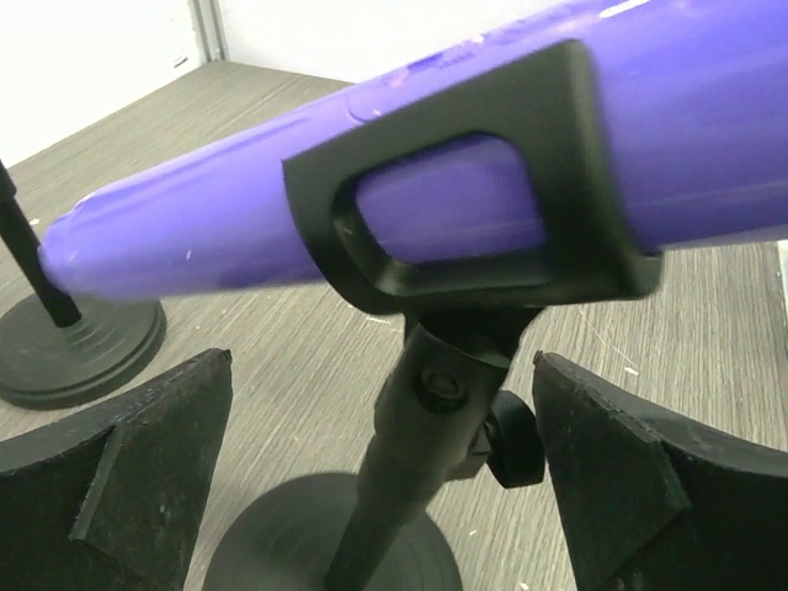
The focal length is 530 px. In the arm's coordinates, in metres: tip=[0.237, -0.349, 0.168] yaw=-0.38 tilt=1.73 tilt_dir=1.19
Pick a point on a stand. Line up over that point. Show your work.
Stand: pixel (67, 350)
Spot straight below the gripper: (395, 576)
Error right in the picture: about -0.204 m
Error up in the picture: about 0.128 m
Picture right, in the arm's axes = (cos(yaw), sin(yaw)) = (cos(-0.38), sin(-0.38)) = (0.929, -0.371)
Picture up, in the arm's axes = (-sin(yaw), cos(yaw)) = (0.371, 0.929)
Move = error right * picture right + error up * picture up = -0.204 * (0.929, -0.371) + 0.128 * (0.371, 0.929) = (-0.142, 0.195) m
New position = tip + move = (0.237, -0.349) + (-0.142, 0.195) = (0.095, -0.154) m
Length of the move = sqrt((-0.142)^2 + 0.195^2) = 0.241 m
Lined up already (within 0.02 m)? 0.241 >= 0.02, so no
